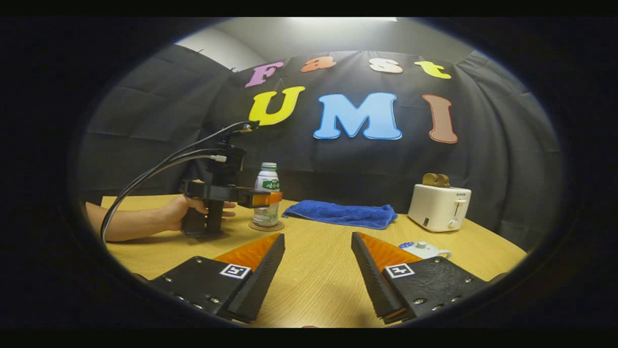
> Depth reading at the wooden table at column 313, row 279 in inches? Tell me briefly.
The depth is 7 in.
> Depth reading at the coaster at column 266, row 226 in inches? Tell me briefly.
The depth is 15 in.
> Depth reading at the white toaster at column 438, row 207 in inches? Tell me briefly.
The depth is 13 in.
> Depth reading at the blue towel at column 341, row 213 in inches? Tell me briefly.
The depth is 19 in.
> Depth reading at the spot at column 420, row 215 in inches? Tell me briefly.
The depth is 17 in.
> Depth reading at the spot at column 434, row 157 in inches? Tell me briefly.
The depth is 20 in.
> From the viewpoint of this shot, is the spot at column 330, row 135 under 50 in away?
yes
